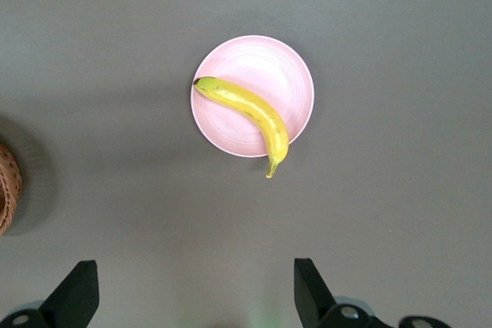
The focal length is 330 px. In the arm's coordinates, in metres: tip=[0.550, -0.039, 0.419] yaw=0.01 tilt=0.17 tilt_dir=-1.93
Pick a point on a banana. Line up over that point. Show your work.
Banana: pixel (219, 90)
Going straight down, the gripper lands at: (224, 112)
Offset right in the picture ≈ -0.007 m
Offset up in the picture ≈ 0.040 m
Picture right, in the arm's axes = (cos(yaw), sin(yaw)) = (cos(0.01), sin(0.01)) = (1.000, 0.010)
Picture up, in the arm's axes = (-sin(yaw), cos(yaw)) = (-0.010, 1.000)
Move = offset right × picture right + offset up × picture up = -0.007 × (1.000, 0.010) + 0.040 × (-0.010, 1.000) = (-0.007, 0.040) m
Target = tip + move = (0.550, -0.039) + (-0.007, 0.040) = (0.543, 0.001) m
Length of the move = √((-0.007)² + 0.040²) = 0.041 m
Lined up before the move (within 0.02 m)? 0.041 ≥ 0.02, so no
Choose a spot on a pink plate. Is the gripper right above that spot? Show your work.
Pink plate: pixel (259, 63)
Going straight down, the gripper lands at: (224, 112)
Offset right in the picture ≈ 0.058 m
Offset up in the picture ≈ 0.080 m
Picture right, in the arm's axes = (cos(yaw), sin(yaw)) = (cos(0.01), sin(0.01)) = (1.000, 0.010)
Picture up, in the arm's axes = (-sin(yaw), cos(yaw)) = (-0.010, 1.000)
Move = offset right × picture right + offset up × picture up = 0.058 × (1.000, 0.010) + 0.080 × (-0.010, 1.000) = (0.057, 0.081) m
Target = tip + move = (0.550, -0.039) + (0.057, 0.081) = (0.607, 0.042) m
Length of the move = √(0.057² + 0.081²) = 0.099 m
Lined up (within 0.02 m)? 0.099 ≥ 0.02, so no
